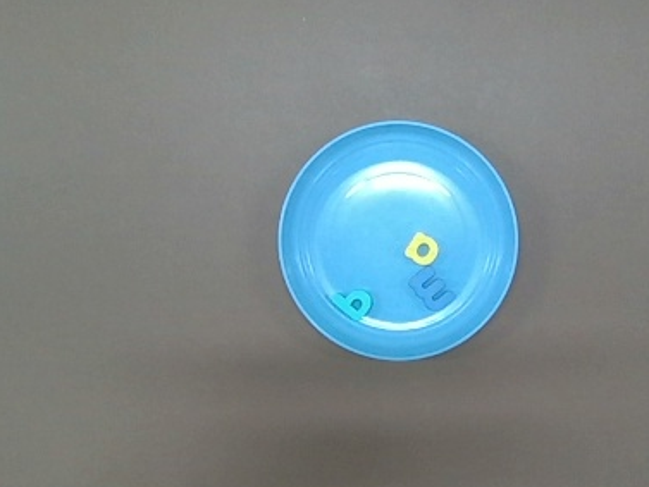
The distance from the camera to the spot at (241, 74) is 57.9 centimetres.
By my estimate, the blue plate at (327, 191) is 56.8 centimetres from the camera.
The spot at (31, 269) is at a depth of 60.7 centimetres.
